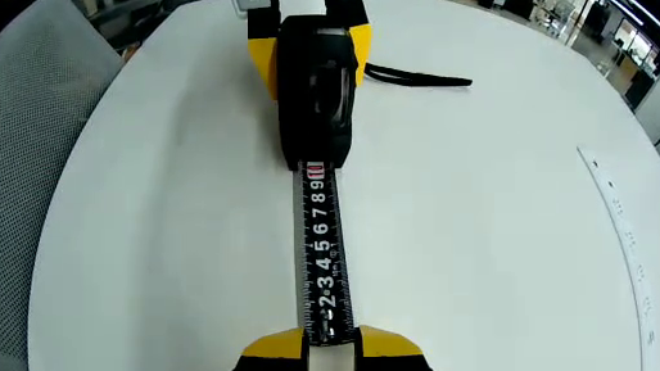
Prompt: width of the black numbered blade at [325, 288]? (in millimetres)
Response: 22 mm

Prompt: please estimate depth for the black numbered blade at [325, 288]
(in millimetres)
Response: 130 mm

